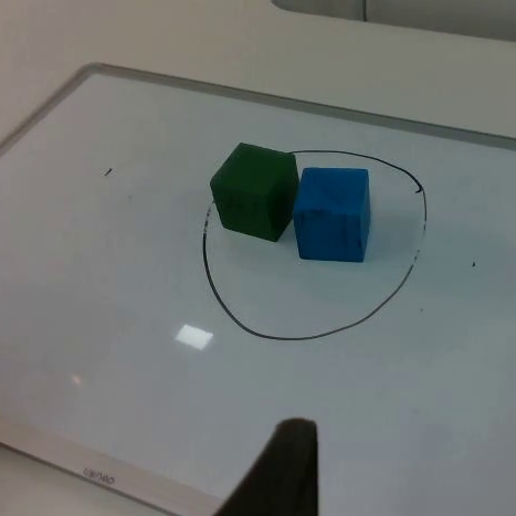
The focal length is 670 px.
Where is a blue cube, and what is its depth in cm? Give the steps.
Position in the image: (330, 209)
Opposite edges: (331, 168), (331, 260)
Size in the image = 260 - 168 = 92 px
Physical size ~ 6.7 cm
Distance from the camera = focal length * physical size / size in the image = 670 * 6.7 / 92 = 48.8 cm
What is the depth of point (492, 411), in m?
0.409
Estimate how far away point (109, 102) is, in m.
0.660
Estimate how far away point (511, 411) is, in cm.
40.8
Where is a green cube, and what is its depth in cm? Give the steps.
Position in the image: (254, 185)
Opposite edges: (243, 232), (263, 149)
Size in the image = sqrt((263 - 243)**2 + (232 - 149)**2) = 85 px
Physical size ~ 6.5 cm
Distance from the camera = focal length * physical size / size in the image = 670 * 6.5 / 85 = 51.2 cm
